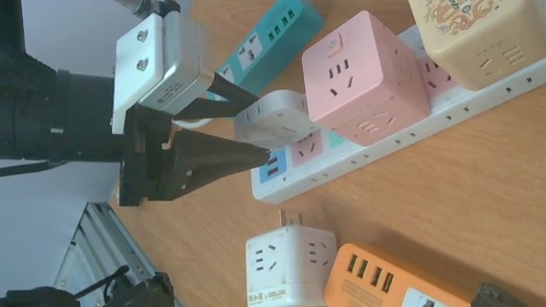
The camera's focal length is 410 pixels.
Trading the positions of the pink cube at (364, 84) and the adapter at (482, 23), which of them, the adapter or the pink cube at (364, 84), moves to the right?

The pink cube

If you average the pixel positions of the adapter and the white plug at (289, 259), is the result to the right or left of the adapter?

Left

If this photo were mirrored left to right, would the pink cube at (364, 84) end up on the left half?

Yes

